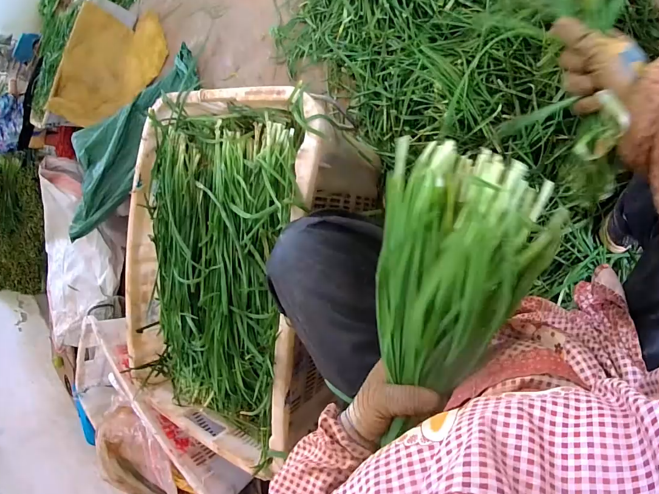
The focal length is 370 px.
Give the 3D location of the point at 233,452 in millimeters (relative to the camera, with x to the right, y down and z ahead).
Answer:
(-214, 397, 646)

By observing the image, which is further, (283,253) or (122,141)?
(122,141)

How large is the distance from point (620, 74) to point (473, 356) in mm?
271

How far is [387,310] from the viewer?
0.34 meters

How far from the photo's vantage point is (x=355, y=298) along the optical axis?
41.6 centimetres

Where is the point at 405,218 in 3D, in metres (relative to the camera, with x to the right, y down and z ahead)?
(0.068, -0.025, 0.329)

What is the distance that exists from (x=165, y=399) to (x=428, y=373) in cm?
69.9

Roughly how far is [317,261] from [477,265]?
0.631 ft

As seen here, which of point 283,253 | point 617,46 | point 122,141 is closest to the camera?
point 617,46

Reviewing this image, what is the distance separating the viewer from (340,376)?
1.337ft

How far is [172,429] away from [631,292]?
1013 mm

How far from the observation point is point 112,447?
775 millimetres

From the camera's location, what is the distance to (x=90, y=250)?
1.31 meters

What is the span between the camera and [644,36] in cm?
47.8

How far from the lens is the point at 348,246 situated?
0.43 m

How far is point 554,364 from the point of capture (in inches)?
10.47

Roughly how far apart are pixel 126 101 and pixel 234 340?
4.286 feet

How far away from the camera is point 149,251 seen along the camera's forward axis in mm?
804

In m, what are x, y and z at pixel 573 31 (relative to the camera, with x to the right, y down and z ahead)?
(0.184, -0.182, 0.217)

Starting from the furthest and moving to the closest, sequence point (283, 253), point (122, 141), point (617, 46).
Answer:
point (122, 141)
point (283, 253)
point (617, 46)

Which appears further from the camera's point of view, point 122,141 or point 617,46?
point 122,141

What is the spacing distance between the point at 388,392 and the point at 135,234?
68.6 cm
